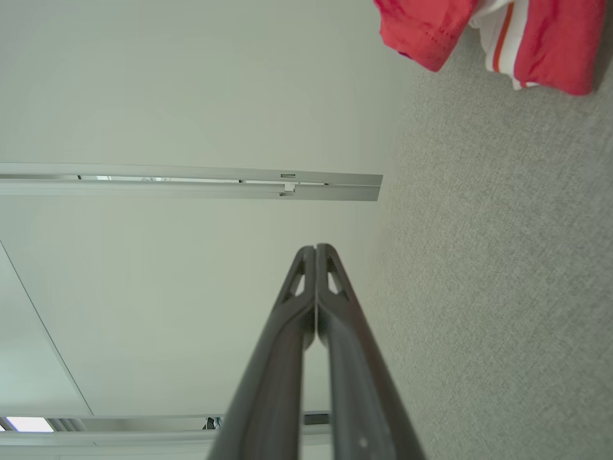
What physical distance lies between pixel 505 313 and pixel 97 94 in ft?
2.67

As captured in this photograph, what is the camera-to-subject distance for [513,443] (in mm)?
175

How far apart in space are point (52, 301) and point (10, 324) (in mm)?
165

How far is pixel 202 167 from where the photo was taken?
2.492 feet

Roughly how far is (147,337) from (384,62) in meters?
1.09

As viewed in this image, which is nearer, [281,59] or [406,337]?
[406,337]

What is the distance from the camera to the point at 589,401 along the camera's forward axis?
13.4 centimetres

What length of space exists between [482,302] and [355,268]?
0.73m

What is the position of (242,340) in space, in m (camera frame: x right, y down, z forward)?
(-0.221, 0.384, 1.096)

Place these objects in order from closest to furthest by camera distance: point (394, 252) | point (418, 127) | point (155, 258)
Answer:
point (418, 127) → point (394, 252) → point (155, 258)

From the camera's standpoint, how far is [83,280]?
0.92 meters

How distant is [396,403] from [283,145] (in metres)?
0.72

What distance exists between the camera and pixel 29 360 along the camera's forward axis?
41.45 inches

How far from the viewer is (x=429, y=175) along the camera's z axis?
27.8 centimetres

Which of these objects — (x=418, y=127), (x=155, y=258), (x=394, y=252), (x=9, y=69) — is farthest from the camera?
(x=155, y=258)

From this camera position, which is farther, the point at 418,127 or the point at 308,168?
the point at 308,168

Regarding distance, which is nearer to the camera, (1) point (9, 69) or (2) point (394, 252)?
(2) point (394, 252)

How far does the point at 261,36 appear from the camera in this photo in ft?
2.02

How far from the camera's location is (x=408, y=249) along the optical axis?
0.32 meters

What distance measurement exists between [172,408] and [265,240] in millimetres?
928

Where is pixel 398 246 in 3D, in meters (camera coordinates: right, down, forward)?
(0.100, 0.018, 0.344)

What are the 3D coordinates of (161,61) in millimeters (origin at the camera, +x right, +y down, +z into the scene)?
(-295, -344, 631)

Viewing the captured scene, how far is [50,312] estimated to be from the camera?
0.98 meters
